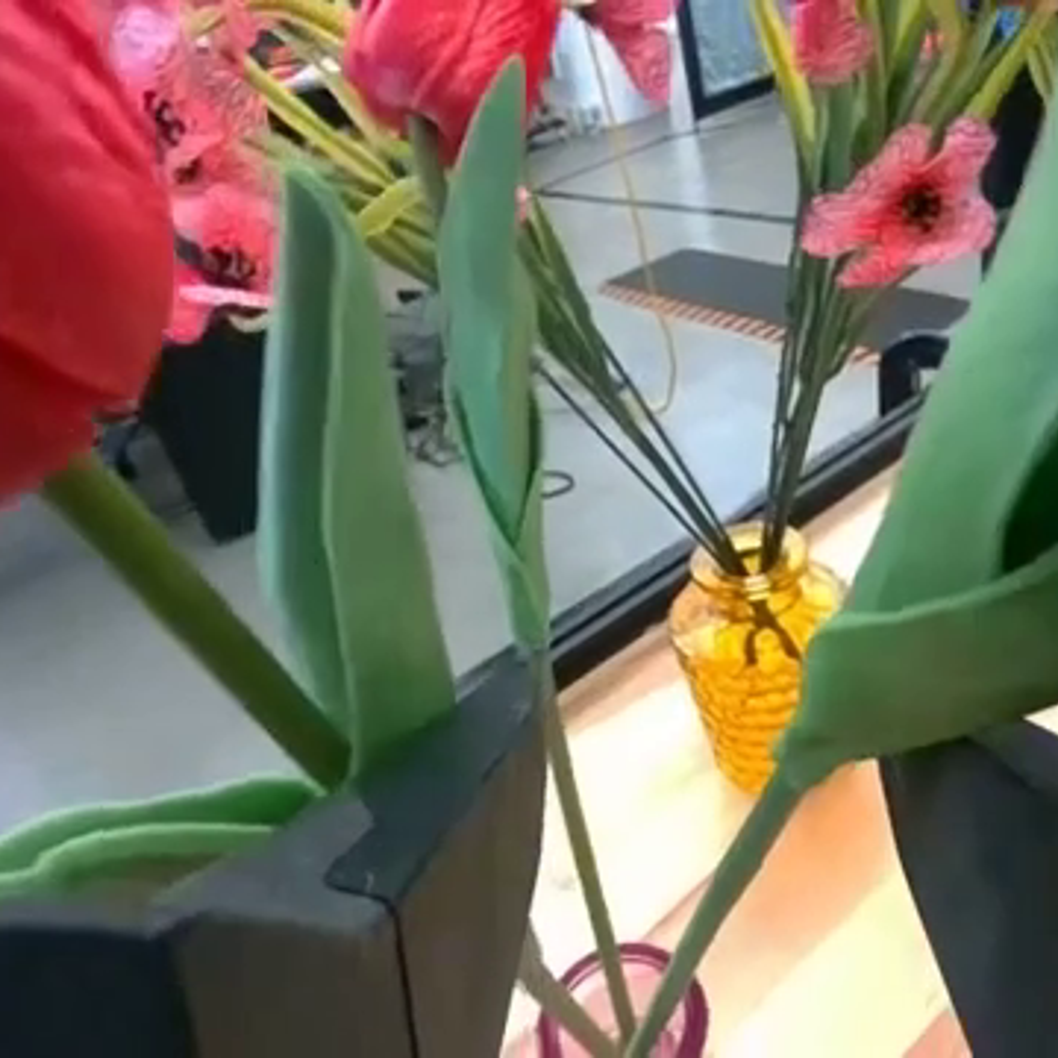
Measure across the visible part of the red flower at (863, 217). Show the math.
True span ≈ 3.2 cm
Edge pixels: (800, 242), (976, 175)
Span in pixels = sqrt((976 - 800)^2 + (242 - 175)^2) = 188 px
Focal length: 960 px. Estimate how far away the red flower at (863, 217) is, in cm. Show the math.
Distance = focal length * true span / span in pixels = 960 * 3.2 / 188 = 16.3 cm
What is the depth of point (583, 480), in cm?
238.9
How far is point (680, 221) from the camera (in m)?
4.147
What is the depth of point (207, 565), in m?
2.374
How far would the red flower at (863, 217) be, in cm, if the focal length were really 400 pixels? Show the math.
Distance = focal length * true span / span in pixels = 400 * 3.2 / 188 = 6.8 cm
